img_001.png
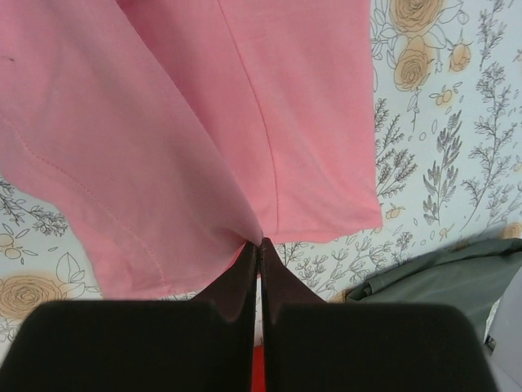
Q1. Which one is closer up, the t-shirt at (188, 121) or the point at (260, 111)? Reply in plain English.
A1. The t-shirt at (188, 121) is nearer.

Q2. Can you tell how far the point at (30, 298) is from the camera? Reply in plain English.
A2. Roughly 0.214 m.

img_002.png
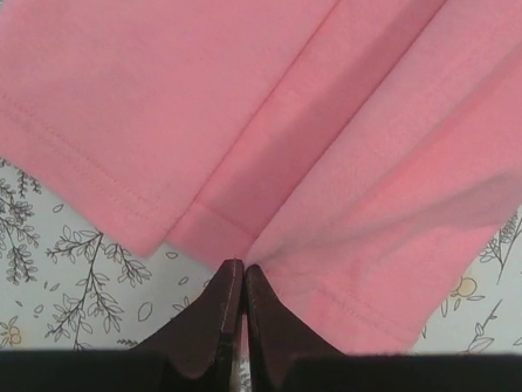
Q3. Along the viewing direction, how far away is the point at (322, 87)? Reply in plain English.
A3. About 0.188 m from the camera.

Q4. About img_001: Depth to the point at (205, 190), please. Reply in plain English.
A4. 0.148 m or so.

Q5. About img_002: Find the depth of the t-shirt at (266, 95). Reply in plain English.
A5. I'd estimate 0.188 m.

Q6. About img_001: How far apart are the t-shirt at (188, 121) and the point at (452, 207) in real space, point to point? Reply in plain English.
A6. About 0.270 m.

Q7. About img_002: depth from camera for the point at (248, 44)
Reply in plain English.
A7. 0.186 m.

